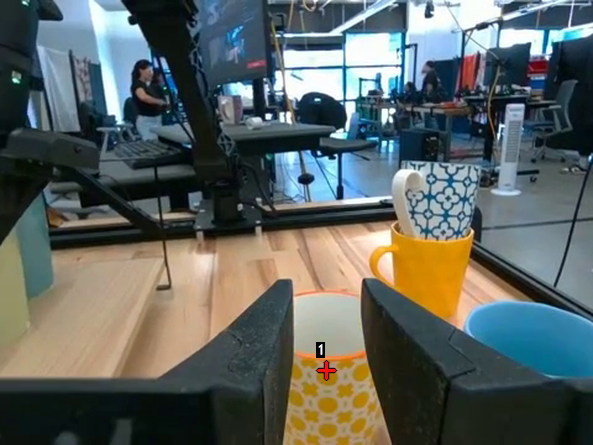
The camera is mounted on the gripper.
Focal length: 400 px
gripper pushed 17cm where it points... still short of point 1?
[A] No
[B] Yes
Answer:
[A] No
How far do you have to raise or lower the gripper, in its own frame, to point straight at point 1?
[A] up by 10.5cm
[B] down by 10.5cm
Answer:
[B] down by 10.5cm
